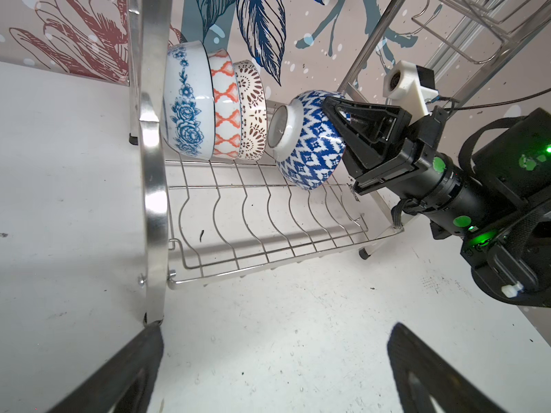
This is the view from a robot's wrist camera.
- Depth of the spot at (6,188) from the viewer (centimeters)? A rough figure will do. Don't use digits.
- Twenty-two centimetres
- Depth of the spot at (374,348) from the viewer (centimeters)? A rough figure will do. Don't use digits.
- Twenty-nine centimetres
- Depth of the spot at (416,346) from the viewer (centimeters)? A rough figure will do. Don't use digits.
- Eight centimetres
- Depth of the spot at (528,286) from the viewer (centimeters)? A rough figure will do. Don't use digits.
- Twenty centimetres
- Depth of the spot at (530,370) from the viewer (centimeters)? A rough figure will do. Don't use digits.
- Forty centimetres
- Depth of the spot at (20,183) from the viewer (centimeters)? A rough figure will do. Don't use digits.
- Twenty-three centimetres
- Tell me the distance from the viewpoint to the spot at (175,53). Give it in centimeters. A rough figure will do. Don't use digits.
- Twenty-one centimetres
